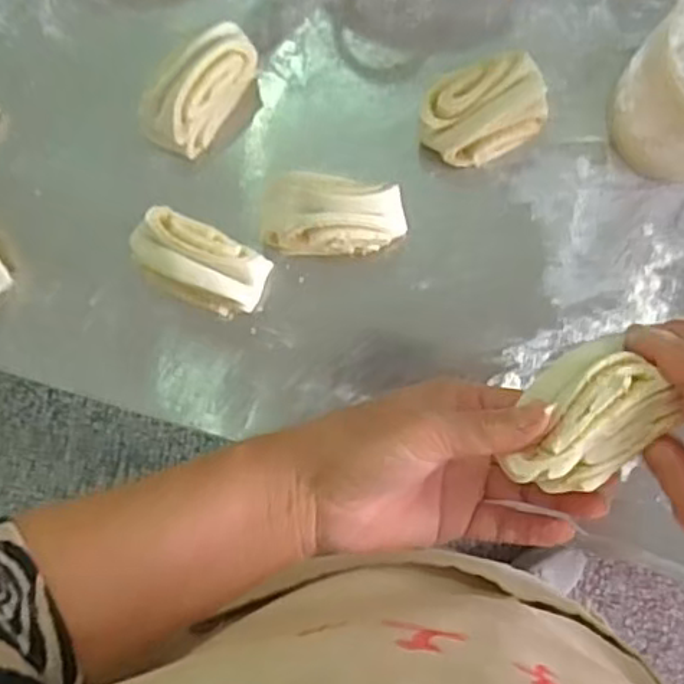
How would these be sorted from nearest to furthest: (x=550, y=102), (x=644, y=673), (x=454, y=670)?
1. (x=454, y=670)
2. (x=644, y=673)
3. (x=550, y=102)

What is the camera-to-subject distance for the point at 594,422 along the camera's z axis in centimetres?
35.5

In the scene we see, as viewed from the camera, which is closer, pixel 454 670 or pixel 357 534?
pixel 454 670

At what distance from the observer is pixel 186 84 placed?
561mm

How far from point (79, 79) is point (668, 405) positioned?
46.2cm

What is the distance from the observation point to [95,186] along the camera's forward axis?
60.6cm

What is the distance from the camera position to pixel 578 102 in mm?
604

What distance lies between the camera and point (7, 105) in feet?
2.021

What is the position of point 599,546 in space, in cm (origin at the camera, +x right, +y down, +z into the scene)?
(20.0, 15.9, 59.5)

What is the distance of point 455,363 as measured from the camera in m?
0.590

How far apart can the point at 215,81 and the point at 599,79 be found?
273 mm

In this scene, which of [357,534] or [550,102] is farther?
[550,102]

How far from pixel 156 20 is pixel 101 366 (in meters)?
0.242

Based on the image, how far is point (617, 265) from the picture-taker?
0.592 meters

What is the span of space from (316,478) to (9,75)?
1.320 feet

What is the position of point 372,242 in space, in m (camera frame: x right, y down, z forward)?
(0.023, -0.065, 0.568)

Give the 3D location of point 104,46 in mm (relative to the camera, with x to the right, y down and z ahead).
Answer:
(-160, -199, 619)

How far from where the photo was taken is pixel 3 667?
1.050 ft

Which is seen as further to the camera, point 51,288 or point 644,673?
point 51,288

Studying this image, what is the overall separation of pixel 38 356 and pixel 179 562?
0.985 feet

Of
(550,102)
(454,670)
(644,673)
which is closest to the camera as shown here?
(454,670)

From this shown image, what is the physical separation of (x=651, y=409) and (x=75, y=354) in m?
0.407

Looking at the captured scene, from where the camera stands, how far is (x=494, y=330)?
592 millimetres
